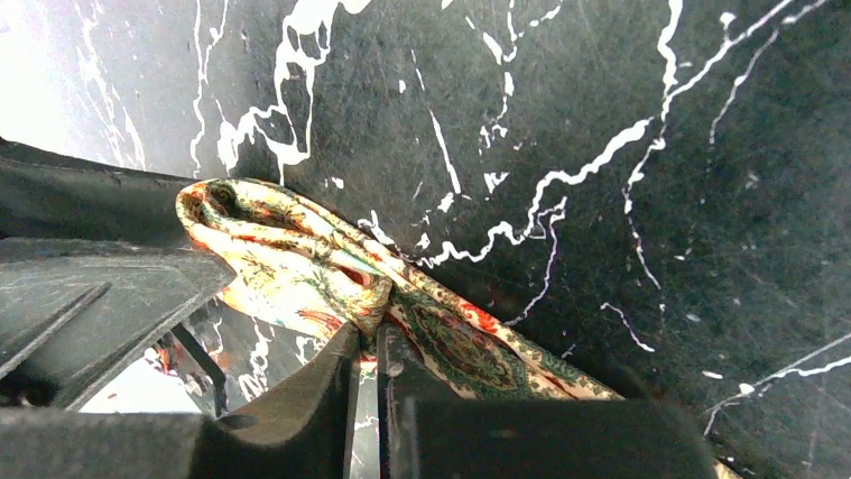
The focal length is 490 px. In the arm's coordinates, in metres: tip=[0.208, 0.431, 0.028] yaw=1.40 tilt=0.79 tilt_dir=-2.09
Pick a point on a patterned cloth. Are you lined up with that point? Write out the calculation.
Patterned cloth: at (320, 277)
Going straight down, the gripper lands at: (388, 316)
Gap right in the picture ~ -0.012 m
Gap up in the picture ~ 0.018 m
Picture right, in the arm's axes = (cos(yaw), sin(yaw)) = (cos(1.40), sin(1.40)) = (0.170, 0.985)
Picture up, in the arm's axes = (-sin(yaw), cos(yaw)) = (-0.985, 0.170)
Move = gap right * picture right + gap up * picture up = -0.012 * (0.170, 0.985) + 0.018 * (-0.985, 0.170) = (-0.020, -0.009) m
Goal = tip + move = (0.208, 0.431) + (-0.020, -0.009) = (0.188, 0.422) m
Length of the move = sqrt((-0.020)**2 + (-0.009)**2) = 0.022 m
Lined up (within 0.02 m)? 0.022 >= 0.02, so no
